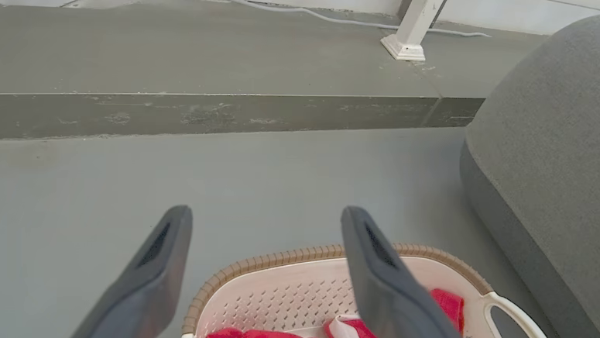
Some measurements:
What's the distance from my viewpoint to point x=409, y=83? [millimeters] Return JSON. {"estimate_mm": 714}
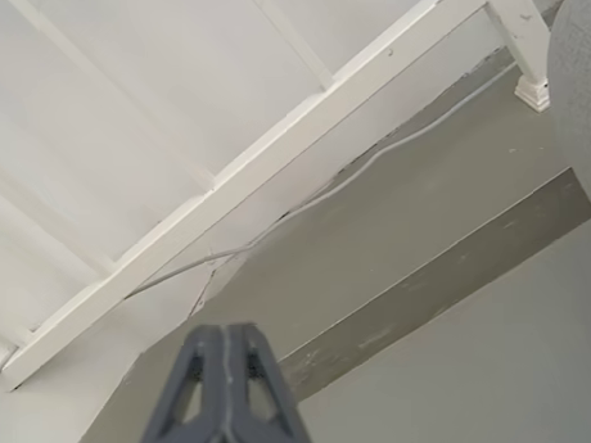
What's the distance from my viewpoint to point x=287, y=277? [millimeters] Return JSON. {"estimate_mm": 887}
